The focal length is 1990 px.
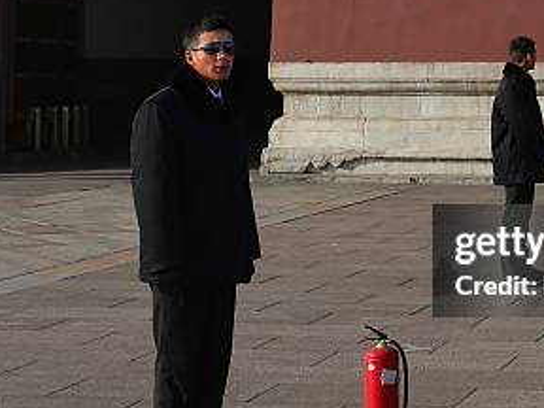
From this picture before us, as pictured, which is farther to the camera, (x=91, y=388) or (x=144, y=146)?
(x=91, y=388)

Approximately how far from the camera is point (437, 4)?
19.7m

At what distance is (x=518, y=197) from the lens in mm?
11883

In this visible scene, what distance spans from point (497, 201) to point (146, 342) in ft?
26.9

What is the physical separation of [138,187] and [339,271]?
6136 millimetres

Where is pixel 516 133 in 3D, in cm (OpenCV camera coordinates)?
(145, -42, 1182)

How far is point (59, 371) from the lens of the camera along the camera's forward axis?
29.0 feet

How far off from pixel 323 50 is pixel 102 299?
9.03m

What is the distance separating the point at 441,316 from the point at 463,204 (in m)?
6.78

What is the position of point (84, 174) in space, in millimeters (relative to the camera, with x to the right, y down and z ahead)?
(-1972, -308, 21004)

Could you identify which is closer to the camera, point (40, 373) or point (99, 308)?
point (40, 373)

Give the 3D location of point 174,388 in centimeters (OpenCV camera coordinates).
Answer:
(-31, 59, 647)

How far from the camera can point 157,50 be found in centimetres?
2670

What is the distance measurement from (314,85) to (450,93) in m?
1.38

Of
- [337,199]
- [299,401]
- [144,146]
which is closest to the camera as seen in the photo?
[144,146]

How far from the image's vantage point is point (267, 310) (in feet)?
35.3

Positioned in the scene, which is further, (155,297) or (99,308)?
(99,308)

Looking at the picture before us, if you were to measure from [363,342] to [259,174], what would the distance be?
11150mm

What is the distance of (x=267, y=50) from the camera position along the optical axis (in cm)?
2803

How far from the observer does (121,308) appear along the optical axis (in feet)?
35.9

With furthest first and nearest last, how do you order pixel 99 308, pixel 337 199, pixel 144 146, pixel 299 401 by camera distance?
pixel 337 199 > pixel 99 308 > pixel 299 401 > pixel 144 146

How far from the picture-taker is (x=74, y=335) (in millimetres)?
9968

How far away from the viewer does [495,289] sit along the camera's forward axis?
11.6 metres
